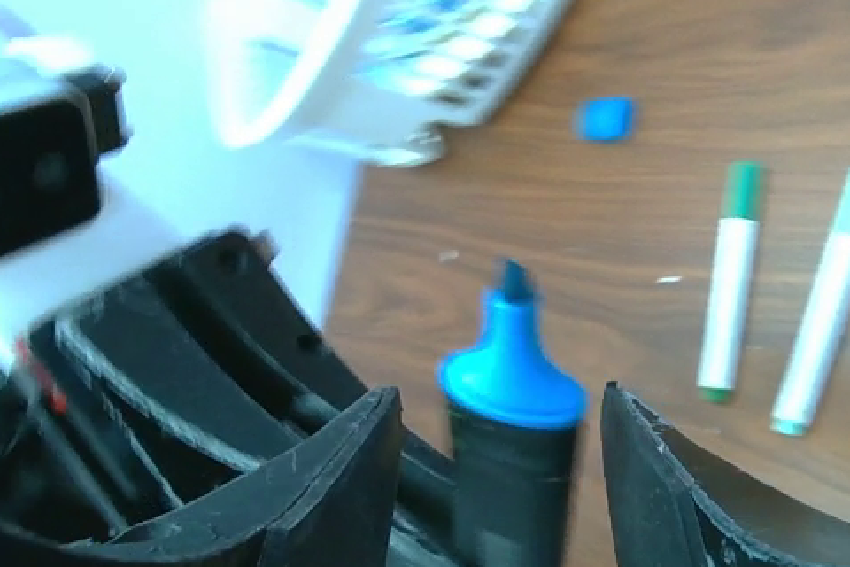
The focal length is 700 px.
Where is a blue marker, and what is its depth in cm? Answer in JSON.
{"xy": [516, 408], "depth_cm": 12.2}
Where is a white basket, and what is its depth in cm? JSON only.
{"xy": [381, 13], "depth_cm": 43.6}
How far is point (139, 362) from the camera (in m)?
0.164
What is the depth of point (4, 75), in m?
0.162
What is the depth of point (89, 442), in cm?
16.8
